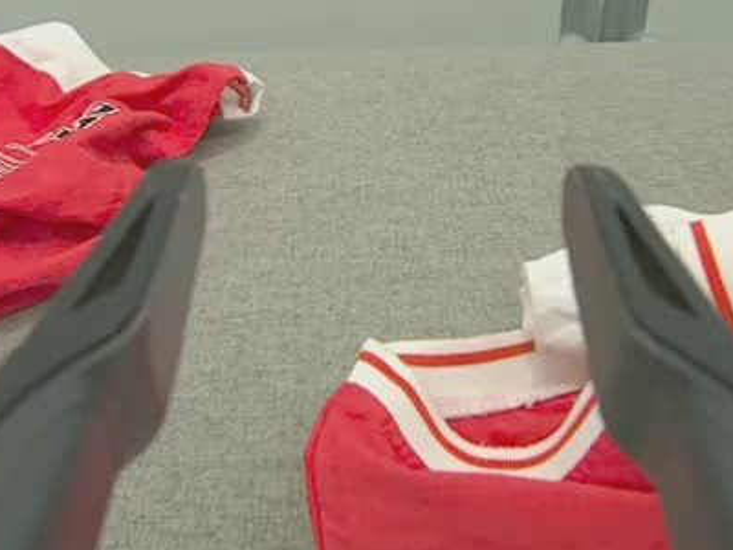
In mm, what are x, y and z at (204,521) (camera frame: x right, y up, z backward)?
(-41, -61, -235)

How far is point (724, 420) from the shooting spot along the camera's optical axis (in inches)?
3.02

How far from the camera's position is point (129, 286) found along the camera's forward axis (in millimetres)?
87

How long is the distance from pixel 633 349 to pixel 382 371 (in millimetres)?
153

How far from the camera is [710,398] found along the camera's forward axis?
0.079 m

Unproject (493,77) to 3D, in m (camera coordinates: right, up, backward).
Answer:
(0.061, 0.095, -0.425)

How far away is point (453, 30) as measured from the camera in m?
0.753

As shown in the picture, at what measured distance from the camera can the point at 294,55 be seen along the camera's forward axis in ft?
1.469

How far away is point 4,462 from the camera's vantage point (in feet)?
0.231

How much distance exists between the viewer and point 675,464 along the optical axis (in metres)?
0.082

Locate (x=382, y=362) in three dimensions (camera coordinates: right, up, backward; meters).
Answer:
(0.004, -0.022, -0.238)

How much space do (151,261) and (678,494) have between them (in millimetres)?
53

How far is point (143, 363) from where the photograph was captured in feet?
0.281

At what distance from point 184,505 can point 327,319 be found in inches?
2.90

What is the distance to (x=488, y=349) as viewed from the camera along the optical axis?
26.1 centimetres
